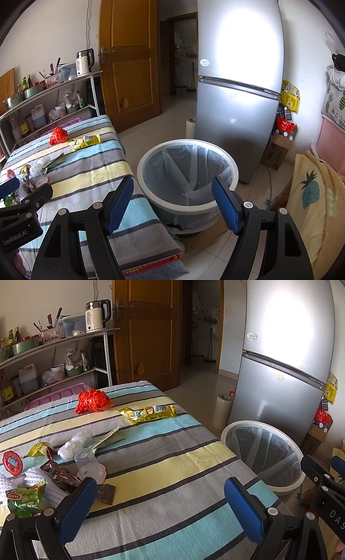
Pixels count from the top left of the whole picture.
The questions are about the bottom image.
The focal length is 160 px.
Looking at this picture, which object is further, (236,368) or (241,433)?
(236,368)

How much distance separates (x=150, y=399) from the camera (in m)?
0.398

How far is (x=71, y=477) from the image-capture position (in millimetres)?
154

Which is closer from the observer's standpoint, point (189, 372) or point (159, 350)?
point (159, 350)

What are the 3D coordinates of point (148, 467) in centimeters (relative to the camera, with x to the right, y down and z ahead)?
(-3.3, 6.8, 21.2)

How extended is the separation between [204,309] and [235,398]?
3.180m

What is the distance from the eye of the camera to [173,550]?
11.6 cm

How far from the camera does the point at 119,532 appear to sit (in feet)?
0.418

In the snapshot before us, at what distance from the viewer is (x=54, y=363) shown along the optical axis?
100.4cm

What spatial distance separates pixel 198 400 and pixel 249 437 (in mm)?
1185

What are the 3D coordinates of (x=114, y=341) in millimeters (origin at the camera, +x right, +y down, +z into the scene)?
(-446, -639, 1065)

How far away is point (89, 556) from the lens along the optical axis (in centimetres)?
9.6

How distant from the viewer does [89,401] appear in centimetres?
31.2

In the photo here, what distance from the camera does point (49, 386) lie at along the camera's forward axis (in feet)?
3.031

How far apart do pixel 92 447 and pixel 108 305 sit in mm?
1008

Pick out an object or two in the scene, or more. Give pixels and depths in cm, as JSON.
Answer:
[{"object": "striped tablecloth", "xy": [163, 479], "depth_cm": 19.6}]

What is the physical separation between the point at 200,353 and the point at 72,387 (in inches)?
117.55

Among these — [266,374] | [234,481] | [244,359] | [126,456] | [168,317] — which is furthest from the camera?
[168,317]
